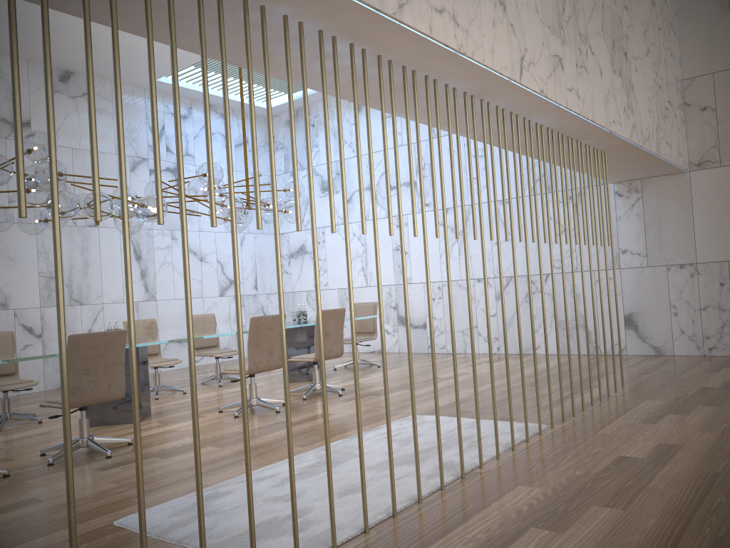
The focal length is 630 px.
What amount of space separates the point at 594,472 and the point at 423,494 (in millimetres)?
1071

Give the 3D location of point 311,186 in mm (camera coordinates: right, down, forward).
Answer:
(-250, -405, 2931)

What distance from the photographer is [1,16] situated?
8.10 metres

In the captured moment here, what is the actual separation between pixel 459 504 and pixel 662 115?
6015 millimetres

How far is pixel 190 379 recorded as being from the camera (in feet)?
7.69

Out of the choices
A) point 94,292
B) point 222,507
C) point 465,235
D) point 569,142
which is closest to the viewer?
point 222,507

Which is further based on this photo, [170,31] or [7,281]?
[7,281]

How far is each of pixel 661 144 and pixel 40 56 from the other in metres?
8.75

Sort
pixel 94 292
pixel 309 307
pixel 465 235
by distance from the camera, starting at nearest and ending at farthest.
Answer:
pixel 465 235 → pixel 94 292 → pixel 309 307

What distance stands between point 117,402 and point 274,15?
469 centimetres

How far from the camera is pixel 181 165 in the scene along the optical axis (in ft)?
7.75

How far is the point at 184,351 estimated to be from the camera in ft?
37.6

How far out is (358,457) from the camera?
439 centimetres

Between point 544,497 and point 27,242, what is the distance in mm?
8642

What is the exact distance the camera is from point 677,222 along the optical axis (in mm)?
8682

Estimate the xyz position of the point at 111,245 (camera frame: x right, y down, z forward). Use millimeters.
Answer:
(-4200, -467, 10477)

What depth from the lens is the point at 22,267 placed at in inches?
367

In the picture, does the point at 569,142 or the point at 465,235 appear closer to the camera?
the point at 465,235

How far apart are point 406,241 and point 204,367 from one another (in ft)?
14.0

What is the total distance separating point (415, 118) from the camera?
370cm

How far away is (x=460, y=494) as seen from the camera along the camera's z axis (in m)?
3.55

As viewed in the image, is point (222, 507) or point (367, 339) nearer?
point (222, 507)

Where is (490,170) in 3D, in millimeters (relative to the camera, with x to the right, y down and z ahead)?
(2057, -1706, 10396)
